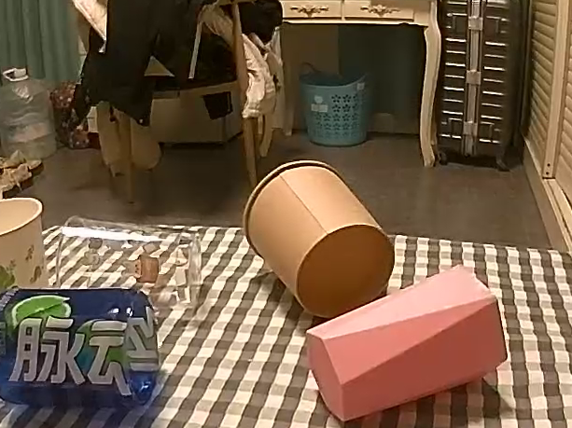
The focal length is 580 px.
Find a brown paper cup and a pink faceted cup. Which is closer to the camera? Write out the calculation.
Brown paper cup: pixel (321, 239), depth ≈ 35.9 cm
Pink faceted cup: pixel (405, 344), depth ≈ 28.8 cm
Depths: 28.8 < 35.9
Closer: pink faceted cup
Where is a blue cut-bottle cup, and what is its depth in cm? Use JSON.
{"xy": [64, 346], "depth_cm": 28.0}
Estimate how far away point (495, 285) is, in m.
0.427
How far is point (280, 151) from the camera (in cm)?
243.0
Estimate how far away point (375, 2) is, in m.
2.037
